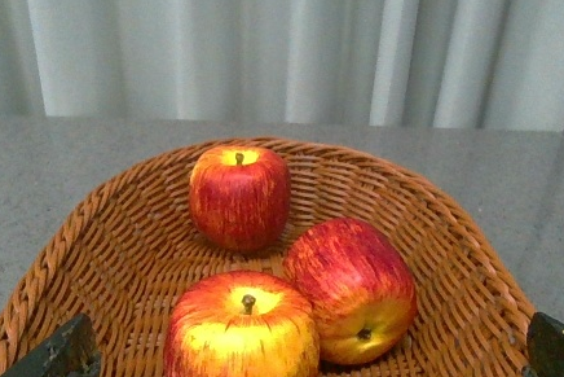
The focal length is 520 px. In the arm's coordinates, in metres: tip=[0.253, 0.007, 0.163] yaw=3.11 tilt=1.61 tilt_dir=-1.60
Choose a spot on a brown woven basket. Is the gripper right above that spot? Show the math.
Brown woven basket: pixel (101, 244)
Going straight down, the gripper lands: below the image
Gap right in the image ≈ -0.099 m
Gap up in the image ≈ 0.184 m
Image right, in the arm's axes = (cos(yaw), sin(yaw)) = (cos(3.11), sin(3.11)) = (-1.000, 0.032)
Image up, in the arm's axes = (-sin(yaw), cos(yaw)) = (-0.032, -1.000)
Move = gap right × image right + gap up × image up = -0.099 × (-1.000, 0.032) + 0.184 × (-0.032, -1.000) = (0.093, -0.187) m
Goal = tip + move = (0.253, 0.007) + (0.093, -0.187) = (0.346, -0.180) m
Length of the move = √(0.093² + (-0.187)²) = 0.209 m
Lined up (within 0.02 m)? 0.209 ≥ 0.02, so no
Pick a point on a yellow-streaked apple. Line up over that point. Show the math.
Yellow-streaked apple: pixel (241, 351)
Going straight down, the gripper lands: below the image
Gap right in the image ≈ -0.013 m
Gap up in the image ≈ 0.076 m
Image right, in the arm's axes = (cos(yaw), sin(yaw)) = (cos(3.11), sin(3.11)) = (-1.000, 0.032)
Image up, in the arm's axes = (-sin(yaw), cos(yaw)) = (-0.032, -1.000)
Move = gap right × image right + gap up × image up = -0.013 × (-1.000, 0.032) + 0.076 × (-0.032, -1.000) = (0.011, -0.076) m
Goal = tip + move = (0.253, 0.007) + (0.011, -0.076) = (0.264, -0.069) m
Length of the move = √(0.011² + (-0.076)²) = 0.077 m
Lined up already (within 0.02 m)? 0.077 ≥ 0.02, so no
